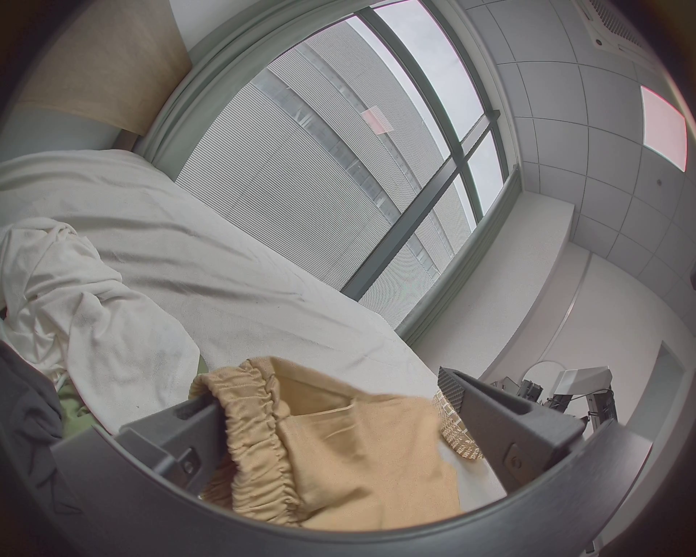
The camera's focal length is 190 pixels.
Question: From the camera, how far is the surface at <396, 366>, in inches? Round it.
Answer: 27 in.

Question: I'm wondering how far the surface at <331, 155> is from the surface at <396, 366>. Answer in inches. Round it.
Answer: 46 in.

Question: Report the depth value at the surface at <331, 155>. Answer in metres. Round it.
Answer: 1.00 m.

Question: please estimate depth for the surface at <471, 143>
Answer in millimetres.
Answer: 1316 mm.

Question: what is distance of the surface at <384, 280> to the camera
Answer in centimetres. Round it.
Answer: 152 cm.

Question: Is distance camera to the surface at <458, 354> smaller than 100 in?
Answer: Yes.

